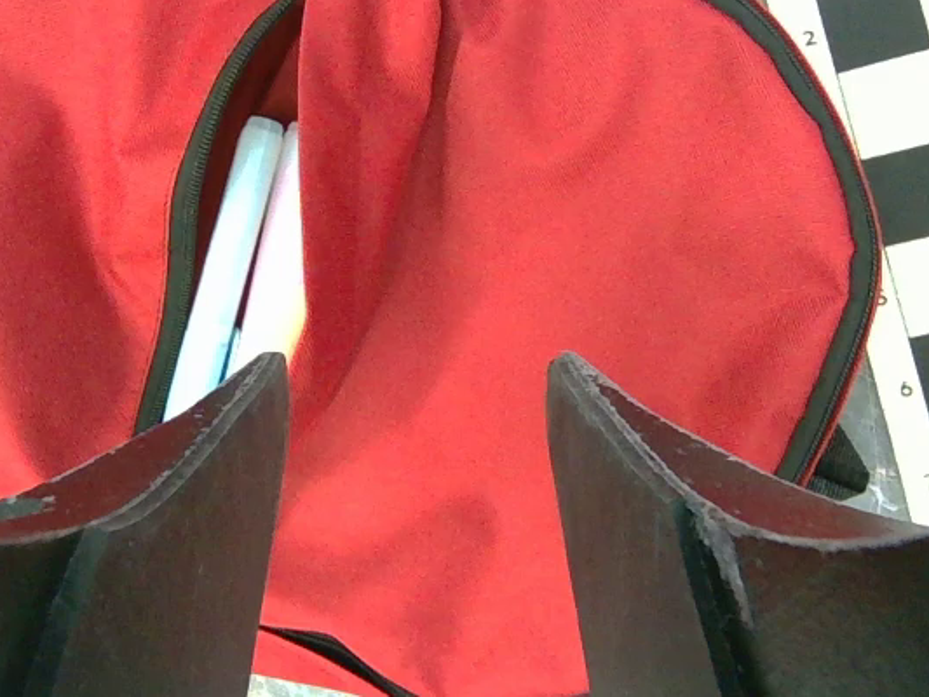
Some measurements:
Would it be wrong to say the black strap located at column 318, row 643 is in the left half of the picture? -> no
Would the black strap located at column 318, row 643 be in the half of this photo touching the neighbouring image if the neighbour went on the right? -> no
